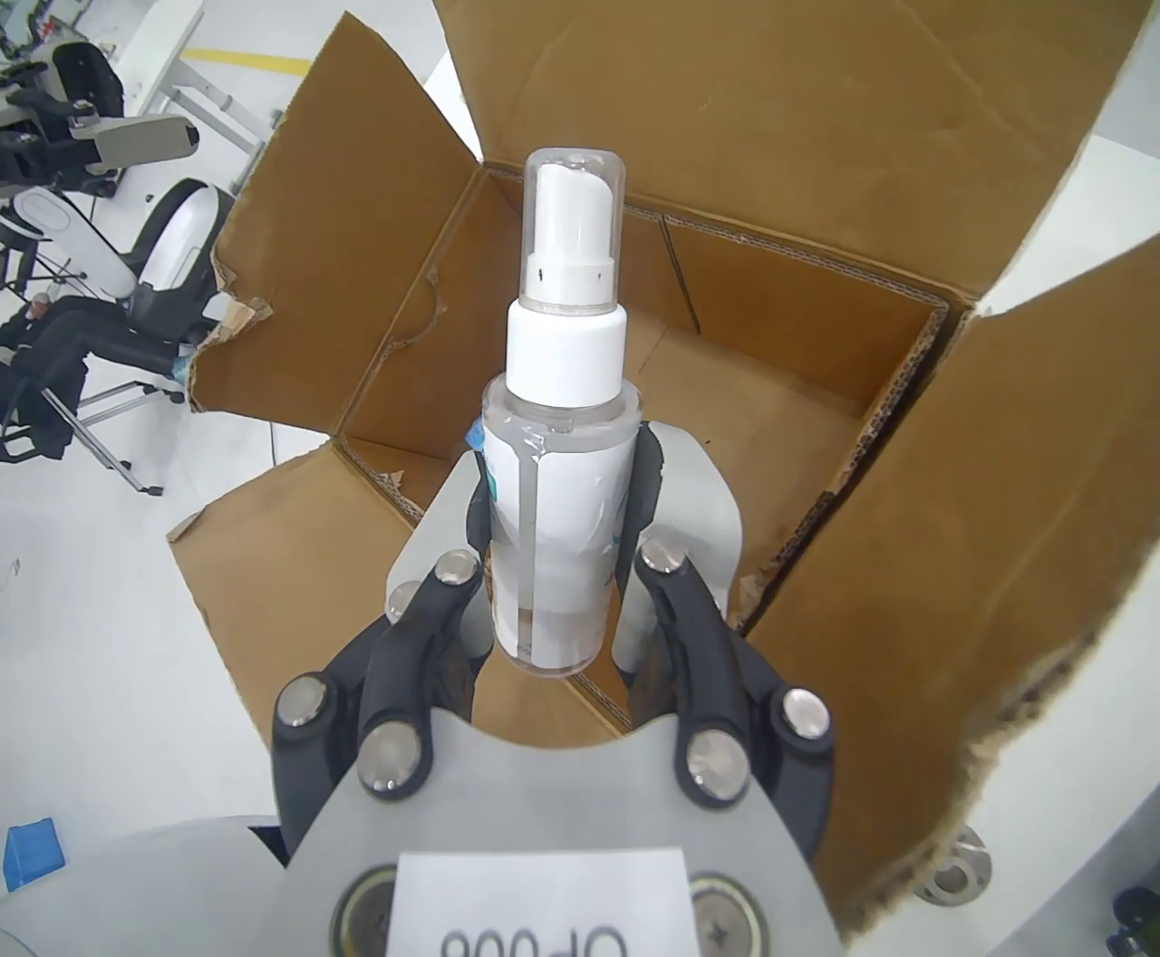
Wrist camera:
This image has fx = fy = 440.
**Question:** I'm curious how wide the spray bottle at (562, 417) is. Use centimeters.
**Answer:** 3.8 centimeters

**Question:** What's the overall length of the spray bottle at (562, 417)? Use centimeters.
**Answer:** 13.6 centimeters

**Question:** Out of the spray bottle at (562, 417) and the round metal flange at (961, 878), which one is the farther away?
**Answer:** the round metal flange

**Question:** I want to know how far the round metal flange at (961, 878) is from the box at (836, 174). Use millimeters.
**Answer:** 401 millimeters

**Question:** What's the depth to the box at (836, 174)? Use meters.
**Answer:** 0.163 meters

